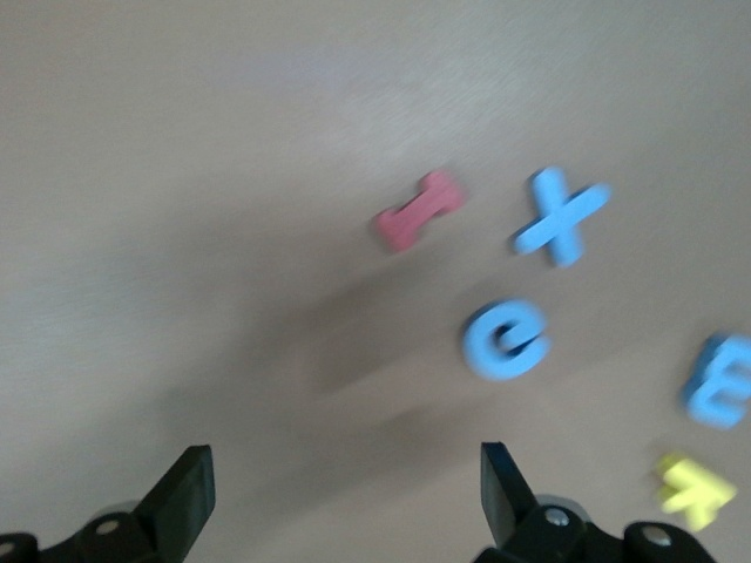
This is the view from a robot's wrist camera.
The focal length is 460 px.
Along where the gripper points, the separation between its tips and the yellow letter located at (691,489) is 3.4 cm.
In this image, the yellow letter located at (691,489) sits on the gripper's right.
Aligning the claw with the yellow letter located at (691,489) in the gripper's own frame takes 15.3 cm right and 3.8 cm down.
